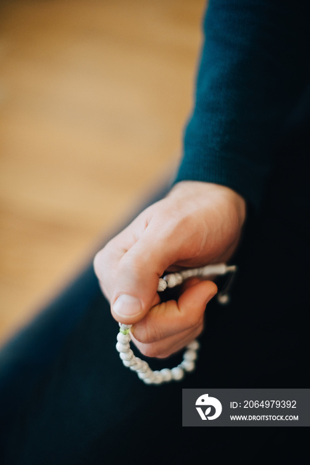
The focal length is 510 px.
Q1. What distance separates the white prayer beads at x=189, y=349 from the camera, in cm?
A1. That's 49.2 cm.

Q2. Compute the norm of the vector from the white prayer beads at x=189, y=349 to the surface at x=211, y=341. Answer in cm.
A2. It's about 2.4 cm.

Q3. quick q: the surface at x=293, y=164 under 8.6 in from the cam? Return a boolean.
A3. false

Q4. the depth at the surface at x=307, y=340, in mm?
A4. 485 mm or so.

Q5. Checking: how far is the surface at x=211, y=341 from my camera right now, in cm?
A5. The surface at x=211, y=341 sits about 49.7 cm away.

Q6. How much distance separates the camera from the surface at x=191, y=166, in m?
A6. The depth is 0.506 m.

